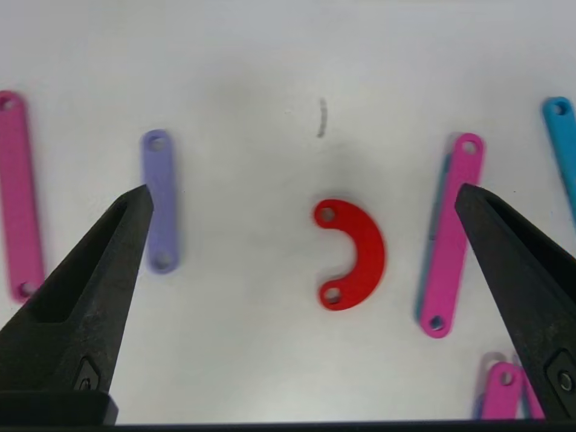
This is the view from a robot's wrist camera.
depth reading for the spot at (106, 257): 8.7 centimetres
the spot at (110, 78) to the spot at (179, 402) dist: 20.9 centimetres
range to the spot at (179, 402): 23.3 centimetres
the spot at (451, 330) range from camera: 25.2 centimetres
